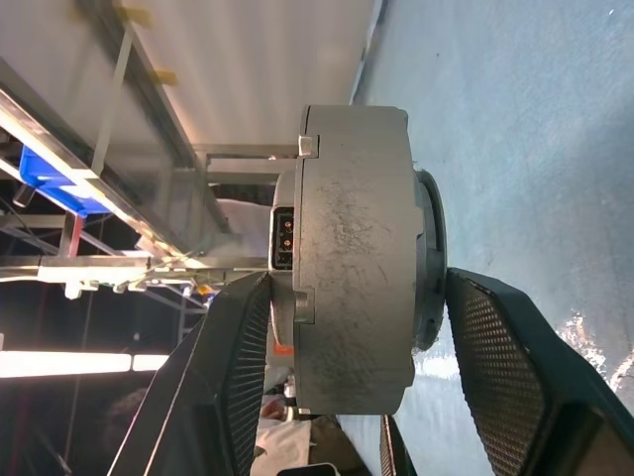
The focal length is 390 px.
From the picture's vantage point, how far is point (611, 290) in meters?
0.147

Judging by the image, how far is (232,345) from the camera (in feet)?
0.223

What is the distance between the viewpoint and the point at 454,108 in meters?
0.305

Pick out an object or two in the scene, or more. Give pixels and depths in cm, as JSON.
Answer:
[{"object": "motor housing", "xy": [356, 258], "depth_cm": 9.0}]

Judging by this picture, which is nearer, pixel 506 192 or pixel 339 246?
pixel 339 246

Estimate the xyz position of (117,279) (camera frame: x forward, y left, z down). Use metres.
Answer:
(0.926, 0.462, 0.097)

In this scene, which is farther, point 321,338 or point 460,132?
point 460,132

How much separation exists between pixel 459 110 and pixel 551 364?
10.67 inches

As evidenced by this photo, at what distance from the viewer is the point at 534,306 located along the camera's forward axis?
0.075 m

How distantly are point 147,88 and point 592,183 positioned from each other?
0.773 meters

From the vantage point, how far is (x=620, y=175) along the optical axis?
0.143 meters

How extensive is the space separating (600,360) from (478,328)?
10.3 cm

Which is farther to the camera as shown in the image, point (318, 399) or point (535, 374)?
point (318, 399)

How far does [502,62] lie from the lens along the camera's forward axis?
232 mm

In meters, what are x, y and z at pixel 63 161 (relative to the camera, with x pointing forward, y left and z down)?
(0.496, 0.317, -0.099)

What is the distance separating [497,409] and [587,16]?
0.174 metres

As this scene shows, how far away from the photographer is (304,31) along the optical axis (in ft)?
2.667

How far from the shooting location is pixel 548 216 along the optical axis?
0.187 meters
